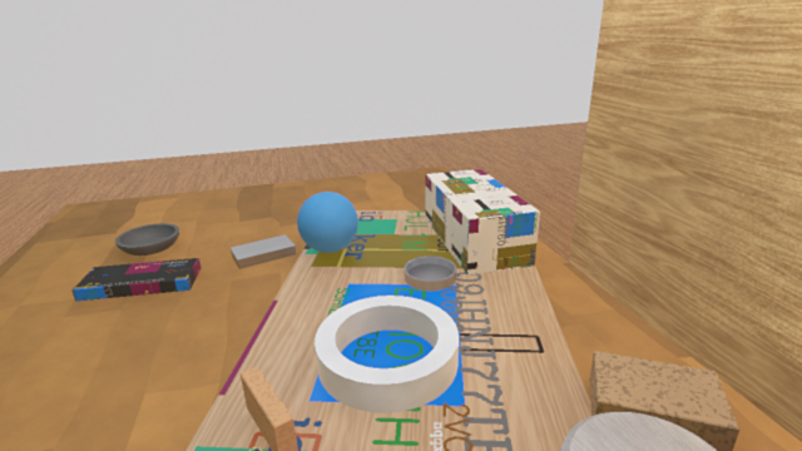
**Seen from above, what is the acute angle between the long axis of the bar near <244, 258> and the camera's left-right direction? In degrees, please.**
About 31 degrees

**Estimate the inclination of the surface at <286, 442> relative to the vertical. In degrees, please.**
About 0 degrees

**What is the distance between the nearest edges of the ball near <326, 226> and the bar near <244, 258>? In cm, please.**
About 1.2 cm

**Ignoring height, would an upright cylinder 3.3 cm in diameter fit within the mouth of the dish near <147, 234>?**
Yes

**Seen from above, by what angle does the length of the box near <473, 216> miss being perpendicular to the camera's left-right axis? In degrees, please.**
About 13 degrees

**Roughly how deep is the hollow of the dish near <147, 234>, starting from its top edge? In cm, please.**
About 1.3 cm

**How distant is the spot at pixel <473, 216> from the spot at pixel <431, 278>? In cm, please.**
About 7.3 cm

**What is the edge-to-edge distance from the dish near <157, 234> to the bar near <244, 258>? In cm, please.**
About 7.7 cm

